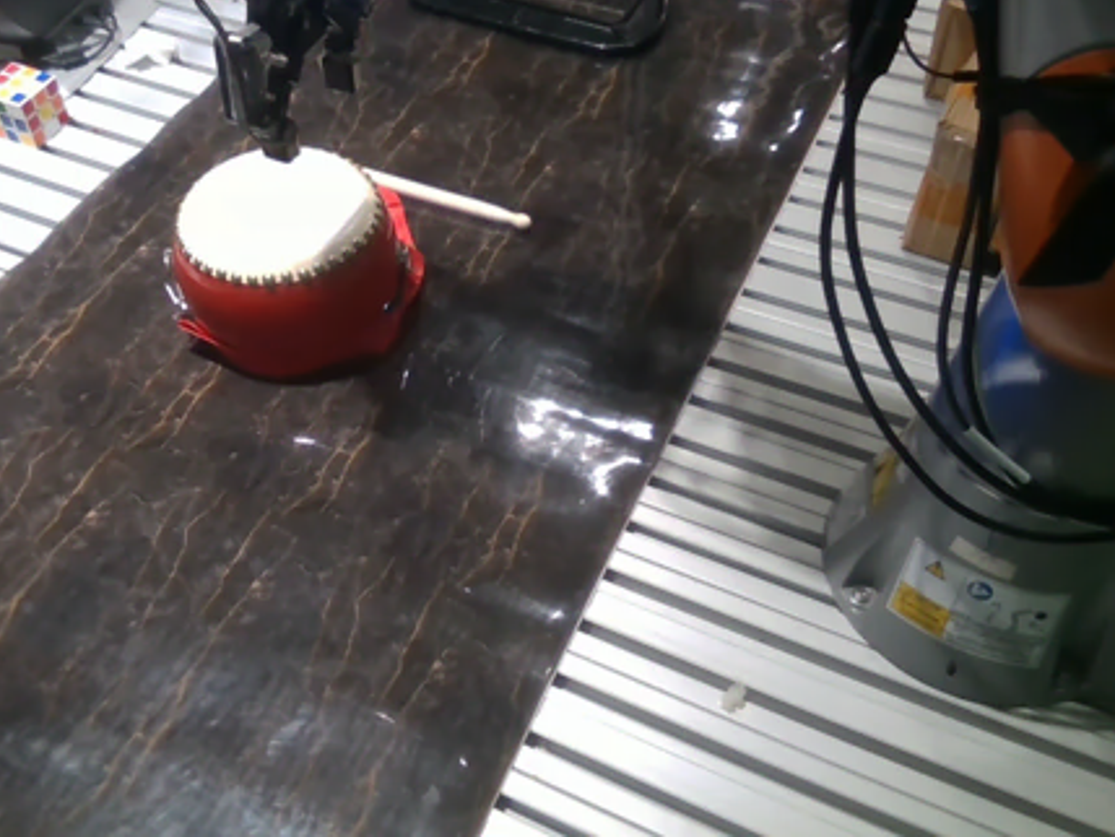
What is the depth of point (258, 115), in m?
0.76
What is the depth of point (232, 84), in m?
0.75
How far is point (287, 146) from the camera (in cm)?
80.4
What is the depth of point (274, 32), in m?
0.75
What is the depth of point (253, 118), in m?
0.76
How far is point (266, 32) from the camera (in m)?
0.74
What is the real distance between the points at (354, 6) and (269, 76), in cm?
10.6
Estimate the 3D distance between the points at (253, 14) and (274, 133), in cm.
8.1
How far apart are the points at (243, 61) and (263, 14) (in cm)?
3.4
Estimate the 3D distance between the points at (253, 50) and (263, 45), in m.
0.04
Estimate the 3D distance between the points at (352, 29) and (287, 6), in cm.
8.6
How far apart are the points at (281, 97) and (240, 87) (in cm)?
3.7
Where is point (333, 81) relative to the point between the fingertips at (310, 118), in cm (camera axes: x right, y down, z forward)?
1.4, -3.2, 2.5
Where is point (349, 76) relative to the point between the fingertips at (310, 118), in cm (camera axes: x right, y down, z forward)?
2.6, -3.3, 1.4
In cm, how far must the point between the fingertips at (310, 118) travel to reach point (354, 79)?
4.6
